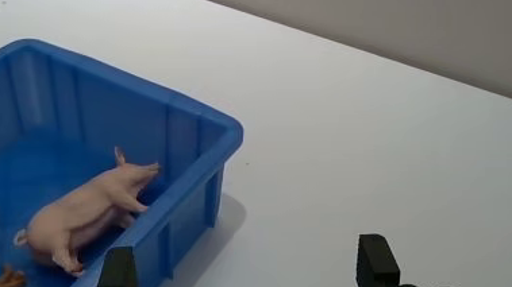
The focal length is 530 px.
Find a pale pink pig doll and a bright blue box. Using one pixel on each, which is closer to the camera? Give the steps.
Pale pink pig doll: at (81, 214), depth: about 30.1 cm
Bright blue box: at (10, 132), depth: about 37.4 cm
Compare the depths: 30.1 < 37.4
Closer: pale pink pig doll
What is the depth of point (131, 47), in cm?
50.6
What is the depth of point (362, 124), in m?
0.441
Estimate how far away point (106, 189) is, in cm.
31.7
